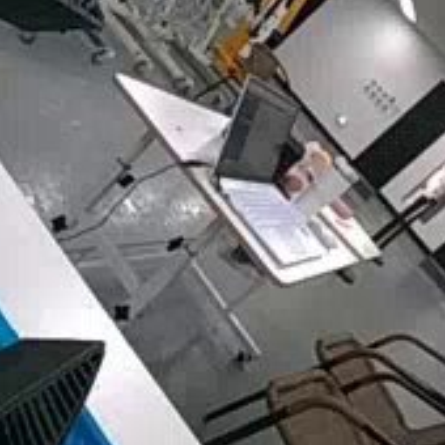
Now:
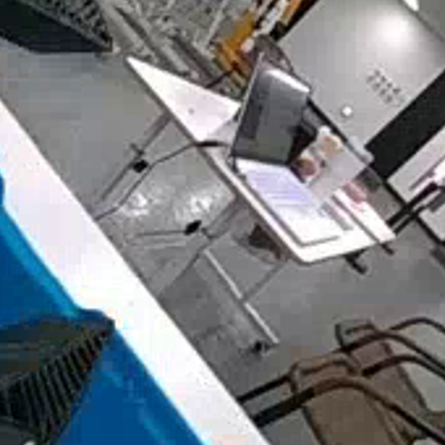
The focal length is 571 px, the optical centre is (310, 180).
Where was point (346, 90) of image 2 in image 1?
[343, 99]
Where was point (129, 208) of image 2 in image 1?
[118, 215]
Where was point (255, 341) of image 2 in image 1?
[238, 352]
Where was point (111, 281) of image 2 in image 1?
[78, 318]
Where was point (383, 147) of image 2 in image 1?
[377, 157]
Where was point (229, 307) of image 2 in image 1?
[213, 317]
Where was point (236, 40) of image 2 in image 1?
[234, 46]
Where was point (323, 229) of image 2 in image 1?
[305, 248]
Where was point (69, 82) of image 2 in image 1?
[62, 87]
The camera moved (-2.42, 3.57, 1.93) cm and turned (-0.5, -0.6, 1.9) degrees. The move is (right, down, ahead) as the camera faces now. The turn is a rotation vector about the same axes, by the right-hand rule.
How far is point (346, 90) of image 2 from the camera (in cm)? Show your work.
Match in image 1: (343, 99)
Lens distortion: small
Corrected for the turn = (343, 99) rotated by (0.5, 0.6, -1.9) degrees = (346, 93)
Parallax in y = 93 − 90 = 3 px, too small to triangulate
Depth ≈ 832.8 cm
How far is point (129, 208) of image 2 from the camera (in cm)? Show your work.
Match in image 1: (118, 215)
Lens distortion: small
Corrected for the turn = (118, 215) rotated by (0.5, 0.6, -1.9) degrees = (126, 216)
Parallax in y = 216 − 208 = 8 px, too small to triangulate
Depth ≈ 248.6 cm
